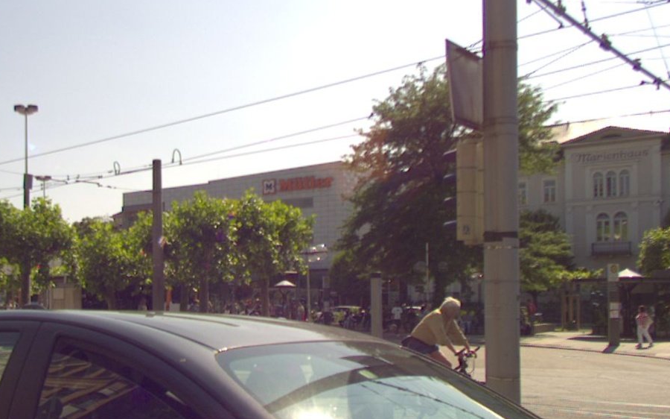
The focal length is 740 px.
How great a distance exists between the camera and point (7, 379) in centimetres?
1513

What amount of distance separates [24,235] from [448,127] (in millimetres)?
27333

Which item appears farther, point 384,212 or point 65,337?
point 384,212

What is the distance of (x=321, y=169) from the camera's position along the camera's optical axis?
79707mm

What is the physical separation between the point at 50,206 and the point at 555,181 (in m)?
53.3

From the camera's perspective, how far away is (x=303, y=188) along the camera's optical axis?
263 feet

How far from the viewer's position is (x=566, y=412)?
11632 millimetres

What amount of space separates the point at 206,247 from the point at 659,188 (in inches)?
2144

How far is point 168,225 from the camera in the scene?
24.0m

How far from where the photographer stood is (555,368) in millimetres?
19864

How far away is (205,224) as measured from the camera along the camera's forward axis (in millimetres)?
22058

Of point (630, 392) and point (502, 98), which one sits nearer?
point (502, 98)

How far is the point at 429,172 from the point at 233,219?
25.9 m

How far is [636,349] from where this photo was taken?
29211 mm

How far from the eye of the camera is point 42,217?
26.0m

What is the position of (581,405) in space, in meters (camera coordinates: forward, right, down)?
(12.56, 3.80, 3.04)

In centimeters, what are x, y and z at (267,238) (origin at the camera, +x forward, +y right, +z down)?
(2432, -222, 89)

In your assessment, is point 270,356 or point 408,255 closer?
point 270,356

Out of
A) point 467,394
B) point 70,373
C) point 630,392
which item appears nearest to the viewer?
point 467,394

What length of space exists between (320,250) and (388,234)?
17131 millimetres

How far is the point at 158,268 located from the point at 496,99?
1597 cm

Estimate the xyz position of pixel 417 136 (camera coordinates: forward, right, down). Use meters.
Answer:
(45.38, 4.48, -3.98)

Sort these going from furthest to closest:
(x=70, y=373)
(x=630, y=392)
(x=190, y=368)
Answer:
(x=190, y=368)
(x=70, y=373)
(x=630, y=392)
